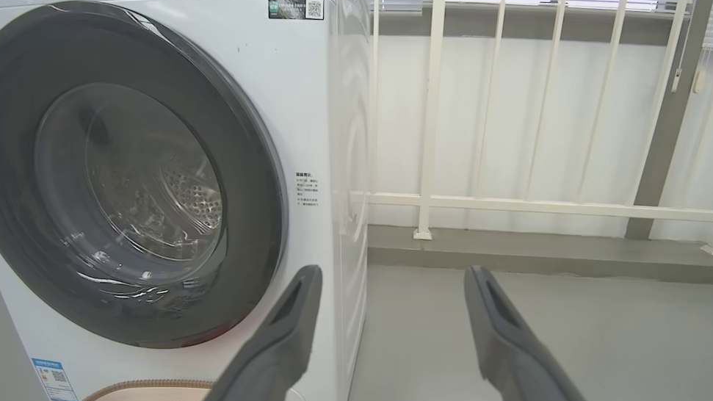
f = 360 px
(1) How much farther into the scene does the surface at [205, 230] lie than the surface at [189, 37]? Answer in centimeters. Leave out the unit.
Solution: 9.3
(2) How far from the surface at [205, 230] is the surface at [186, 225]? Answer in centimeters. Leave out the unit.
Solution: 3.7
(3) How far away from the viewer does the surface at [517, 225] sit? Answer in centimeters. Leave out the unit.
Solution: 156.4
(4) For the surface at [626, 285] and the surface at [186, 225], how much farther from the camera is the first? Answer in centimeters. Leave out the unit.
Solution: 61.7
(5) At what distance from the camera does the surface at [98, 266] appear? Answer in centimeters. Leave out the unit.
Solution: 61.9
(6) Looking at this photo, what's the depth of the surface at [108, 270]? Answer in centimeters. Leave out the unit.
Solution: 62.1
